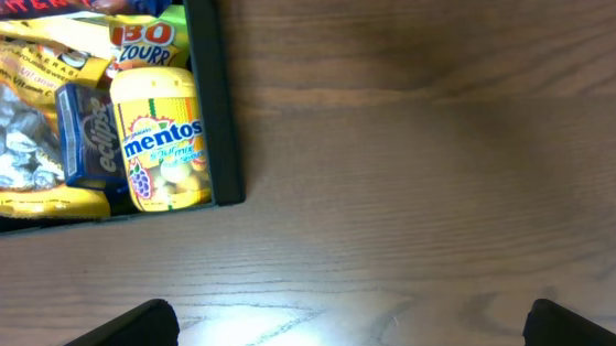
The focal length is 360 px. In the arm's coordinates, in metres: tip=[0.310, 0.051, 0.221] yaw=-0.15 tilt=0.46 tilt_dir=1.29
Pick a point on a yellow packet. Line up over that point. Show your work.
Yellow packet: pixel (38, 67)
Spot straight below the gripper: (334, 242)
Error right in the image ≈ -0.208 m
Error up in the image ≈ 0.128 m
Image right, in the arm's axes = (cos(yaw), sin(yaw)) = (cos(-0.15), sin(-0.15)) = (0.989, -0.149)
Image up, in the arm's axes = (-sin(yaw), cos(yaw)) = (0.149, 0.989)
Move = error right × image right + error up × image up = -0.208 × (0.989, -0.149) + 0.128 × (0.149, 0.989) = (-0.187, 0.158) m
Target = tip + move = (0.310, 0.051) + (-0.187, 0.158) = (0.123, 0.209) m
Distance to move = √((-0.187)² + 0.158²) = 0.245 m
Lined up before the move (within 0.02 m)? 0.245 ≥ 0.02, so no
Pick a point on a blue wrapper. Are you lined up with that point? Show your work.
Blue wrapper: pixel (92, 155)
Spot straight below the gripper: (334, 242)
Error right in the image ≈ -0.171 m
Error up in the image ≈ 0.067 m
Image right, in the arm's axes = (cos(yaw), sin(yaw)) = (cos(-0.15), sin(-0.15)) = (0.989, -0.149)
Image up, in the arm's axes = (-sin(yaw), cos(yaw)) = (0.149, 0.989)
Move = error right × image right + error up × image up = -0.171 × (0.989, -0.149) + 0.067 × (0.149, 0.989) = (-0.159, 0.092) m
Target = tip + move = (0.310, 0.051) + (-0.159, 0.092) = (0.151, 0.143) m
Distance to move = √((-0.159)² + 0.092²) = 0.184 m
Lined up (within 0.02 m)? 0.184 ≥ 0.02, so no
